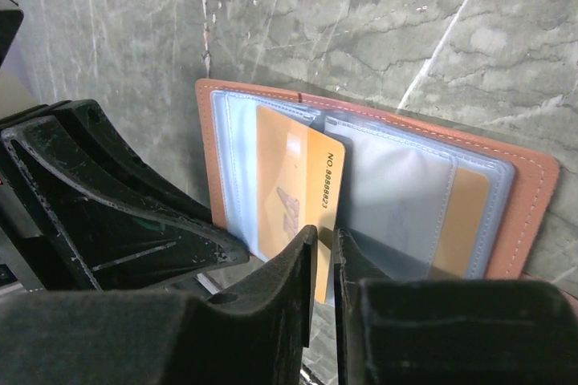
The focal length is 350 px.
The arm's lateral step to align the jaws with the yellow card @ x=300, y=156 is 1 cm to the left.
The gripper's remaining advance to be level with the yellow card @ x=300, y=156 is 3 cm.
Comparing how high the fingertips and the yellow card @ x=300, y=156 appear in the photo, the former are lower.
